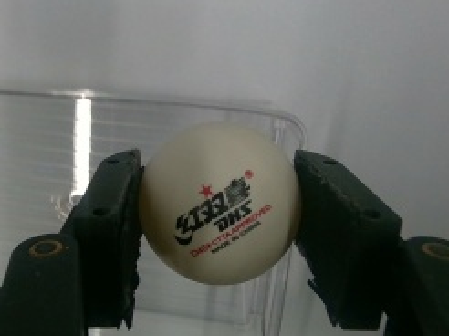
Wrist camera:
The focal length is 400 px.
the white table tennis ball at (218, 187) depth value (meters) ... 0.083
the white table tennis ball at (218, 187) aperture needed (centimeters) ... 3.6
